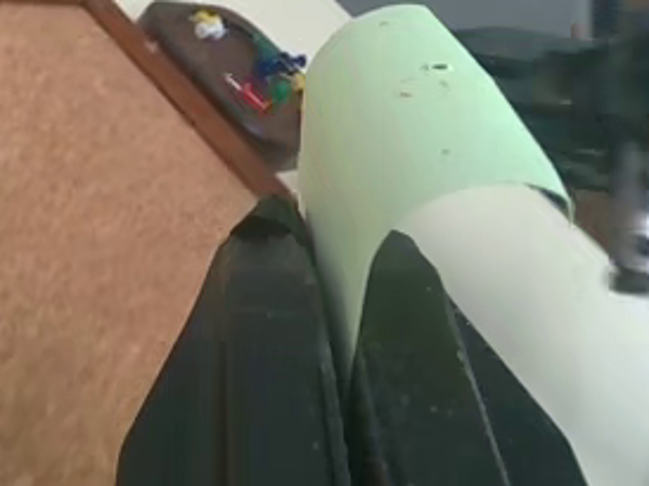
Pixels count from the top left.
Operator: Which is the more distant of the tray located at [202, 58] and the note located at [410, 110]? Tell me briefly.
Robot: The tray, by depth.
Operator: Which is the more distant of the point at [441, 143] and the point at [564, 112]? Tell me briefly.
Robot: The point at [564, 112], by depth.
Operator: Which is the more distant of the point at [105, 67] and the point at [590, 288]? Tell me briefly.
Robot: The point at [105, 67], by depth.
Operator: Which is the more distant of the point at [162, 468] and the point at [351, 337]? Tell me briefly.
Robot: The point at [351, 337], by depth.
Operator: how far is the tray located at [202, 58] from the note located at [410, 110] in real life
Answer in m. Tell me briefly.
Robot: roughly 0.278 m
Operator: I'd like the distance from the camera to the point at [121, 323]. Answer in m. Tell me briefly.
Robot: Looks like 0.219 m.
Operator: Estimate how far the point at [121, 323] lies from the point at [441, 143] in the physical scene. Answer in m. Tell me briefly.
Robot: Straight line: 0.136 m.
